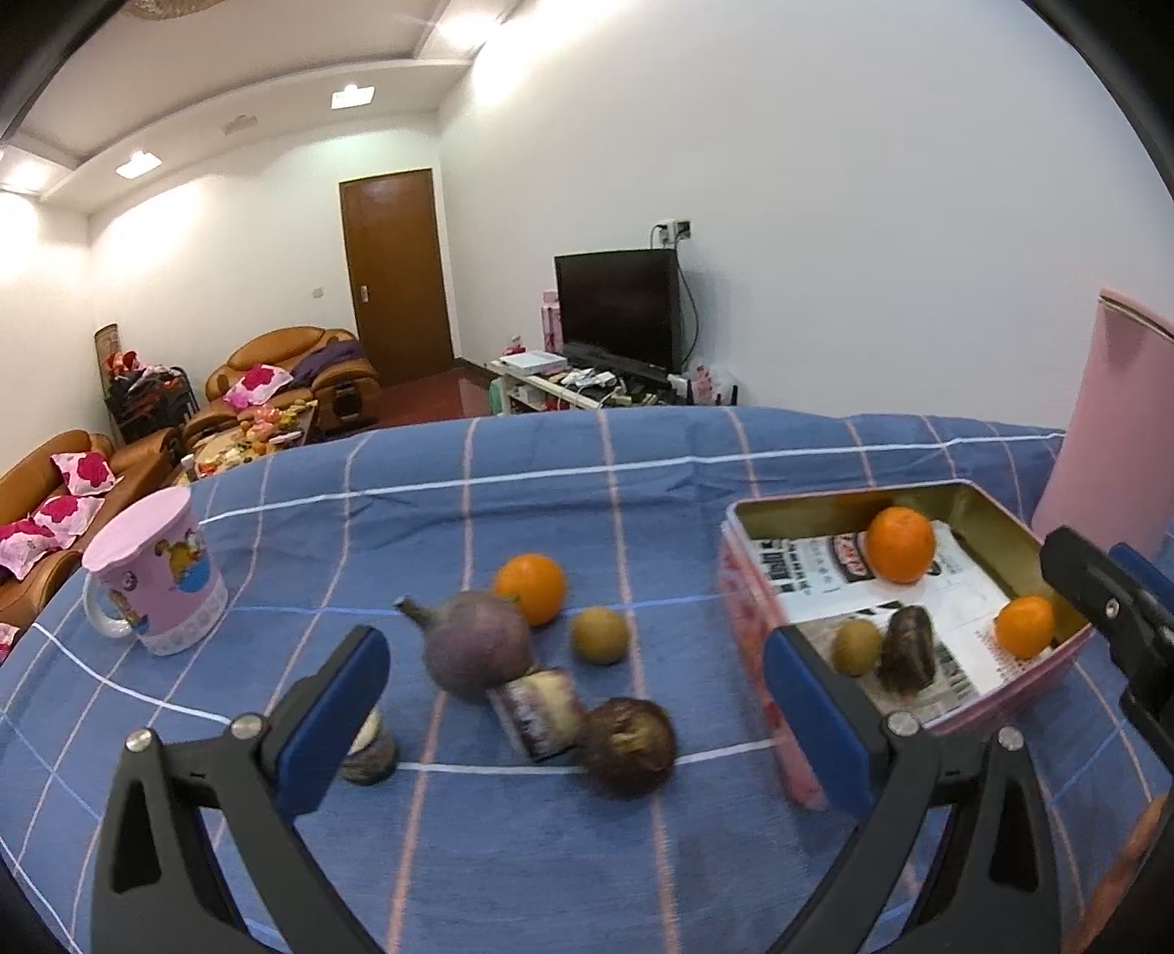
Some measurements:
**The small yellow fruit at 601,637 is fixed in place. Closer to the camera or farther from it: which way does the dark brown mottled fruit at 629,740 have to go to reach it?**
farther

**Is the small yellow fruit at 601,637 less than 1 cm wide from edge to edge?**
No.

